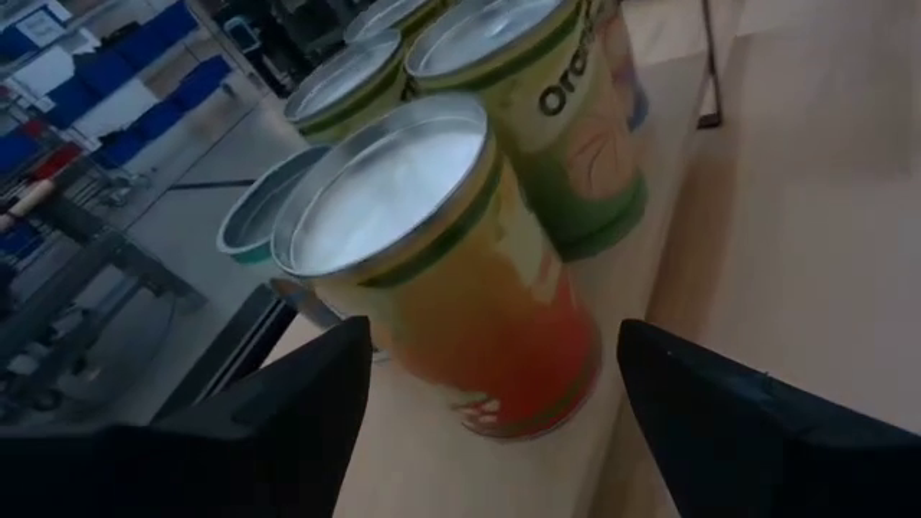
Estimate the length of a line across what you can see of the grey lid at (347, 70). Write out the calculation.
Physical size ≈ 6.1 cm
Opposite edges: (286, 116), (398, 33)
Size in the image = √((398 − 286)² + (116 − 33)²) = 139 px
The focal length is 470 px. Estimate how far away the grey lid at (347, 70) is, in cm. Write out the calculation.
Depth = focal length × physical size / size in the image = 470 × 6.1 / 139 = 20.6 cm
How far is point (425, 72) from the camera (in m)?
0.16
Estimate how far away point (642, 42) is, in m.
0.38
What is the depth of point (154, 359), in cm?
246.4
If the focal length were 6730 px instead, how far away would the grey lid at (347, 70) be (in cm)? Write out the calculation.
Depth = focal length × physical size / size in the image = 6730 × 6.1 / 139 = 295.3 cm
